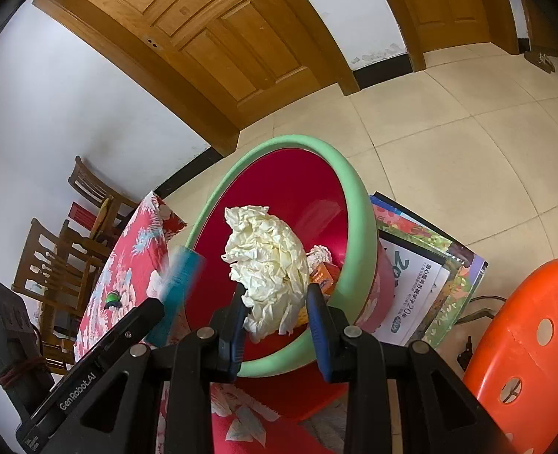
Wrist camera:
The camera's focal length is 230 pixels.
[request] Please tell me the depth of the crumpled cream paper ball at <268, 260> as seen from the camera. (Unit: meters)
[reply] 0.116
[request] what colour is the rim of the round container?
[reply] the rim is pale green.
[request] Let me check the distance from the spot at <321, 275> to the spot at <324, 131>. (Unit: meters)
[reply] 0.889
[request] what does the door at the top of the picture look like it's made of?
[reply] it looks like it's made of wood.
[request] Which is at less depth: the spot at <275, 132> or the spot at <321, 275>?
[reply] spot at <321, 275>
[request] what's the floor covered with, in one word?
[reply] tiles
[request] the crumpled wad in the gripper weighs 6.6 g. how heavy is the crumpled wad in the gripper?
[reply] it weighs 6.6 g.
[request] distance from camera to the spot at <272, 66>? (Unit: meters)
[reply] 1.120
